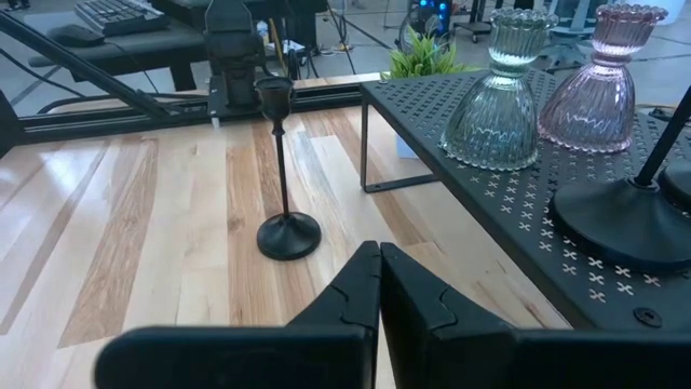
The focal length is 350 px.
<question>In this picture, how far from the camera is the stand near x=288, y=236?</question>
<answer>~14.3 inches</answer>
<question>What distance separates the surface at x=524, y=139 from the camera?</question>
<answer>~9.2 inches</answer>
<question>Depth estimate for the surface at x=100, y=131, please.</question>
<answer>~22.3 inches</answer>
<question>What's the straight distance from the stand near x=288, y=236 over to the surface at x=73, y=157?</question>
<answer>~15.2 inches</answer>
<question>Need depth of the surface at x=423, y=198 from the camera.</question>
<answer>~17.2 inches</answer>
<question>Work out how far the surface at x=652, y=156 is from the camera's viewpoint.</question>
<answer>~6.5 inches</answer>
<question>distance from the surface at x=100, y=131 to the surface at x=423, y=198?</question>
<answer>~20.5 inches</answer>
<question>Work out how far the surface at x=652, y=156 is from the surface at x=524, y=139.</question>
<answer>~3.0 inches</answer>
